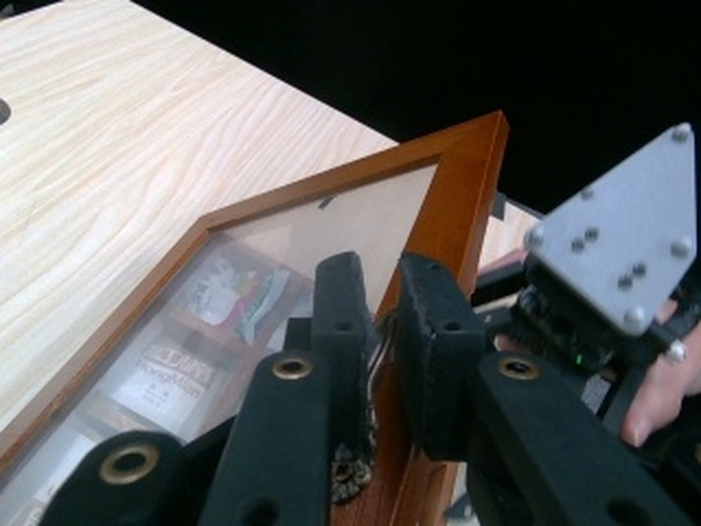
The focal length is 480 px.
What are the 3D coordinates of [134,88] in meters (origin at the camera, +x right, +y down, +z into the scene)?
(-0.207, -0.167, 0.446)

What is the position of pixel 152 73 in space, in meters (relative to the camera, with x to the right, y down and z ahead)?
(-0.199, -0.190, 0.468)

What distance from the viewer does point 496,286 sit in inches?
9.65

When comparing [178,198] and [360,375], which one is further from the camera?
[178,198]

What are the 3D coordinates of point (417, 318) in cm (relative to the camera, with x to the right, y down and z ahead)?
(1.2, 1.0, 8.5)

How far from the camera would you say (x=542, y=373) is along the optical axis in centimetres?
7.2

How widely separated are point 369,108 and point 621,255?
0.64 m

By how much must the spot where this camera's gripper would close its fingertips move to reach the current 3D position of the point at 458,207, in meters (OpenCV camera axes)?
(0.033, -0.027, 0.056)

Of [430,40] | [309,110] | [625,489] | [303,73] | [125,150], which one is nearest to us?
[625,489]

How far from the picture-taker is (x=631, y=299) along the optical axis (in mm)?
173

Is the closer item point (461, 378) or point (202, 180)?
point (461, 378)

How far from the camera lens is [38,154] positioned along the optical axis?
0.36 m

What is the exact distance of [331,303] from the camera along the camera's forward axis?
9.0 centimetres

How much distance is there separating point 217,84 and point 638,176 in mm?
427

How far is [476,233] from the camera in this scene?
157 mm

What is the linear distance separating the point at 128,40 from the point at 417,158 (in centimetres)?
42.1

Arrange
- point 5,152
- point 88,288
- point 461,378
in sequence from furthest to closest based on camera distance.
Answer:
1. point 5,152
2. point 88,288
3. point 461,378

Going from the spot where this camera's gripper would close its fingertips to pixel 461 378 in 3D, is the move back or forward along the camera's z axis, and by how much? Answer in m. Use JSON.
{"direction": "back", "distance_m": 0.035}

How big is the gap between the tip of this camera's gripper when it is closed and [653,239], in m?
0.12

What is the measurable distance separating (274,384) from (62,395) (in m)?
0.21

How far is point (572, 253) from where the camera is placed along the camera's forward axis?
0.607 feet

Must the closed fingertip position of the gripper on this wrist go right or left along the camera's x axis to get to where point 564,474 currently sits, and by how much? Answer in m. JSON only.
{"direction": "right", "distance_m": 0.018}

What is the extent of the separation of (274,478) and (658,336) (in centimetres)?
18.5

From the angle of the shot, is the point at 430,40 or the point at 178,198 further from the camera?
the point at 430,40

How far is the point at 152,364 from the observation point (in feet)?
0.80

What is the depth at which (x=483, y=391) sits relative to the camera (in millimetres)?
71

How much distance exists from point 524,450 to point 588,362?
18.3cm
